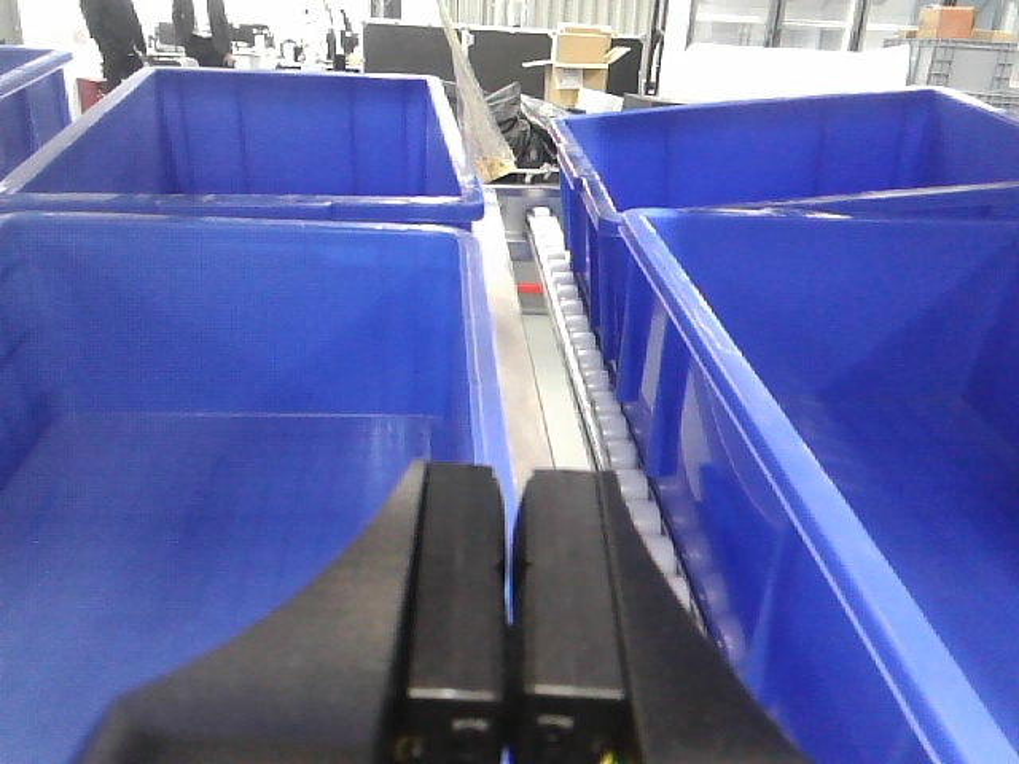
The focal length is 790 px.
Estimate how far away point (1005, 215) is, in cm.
63.4
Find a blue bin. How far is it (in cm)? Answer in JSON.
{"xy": [225, 389], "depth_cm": 58.2}
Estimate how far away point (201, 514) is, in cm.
50.5
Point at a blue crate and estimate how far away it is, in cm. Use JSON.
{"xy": [185, 142], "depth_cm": 95.4}
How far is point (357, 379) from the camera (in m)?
0.587
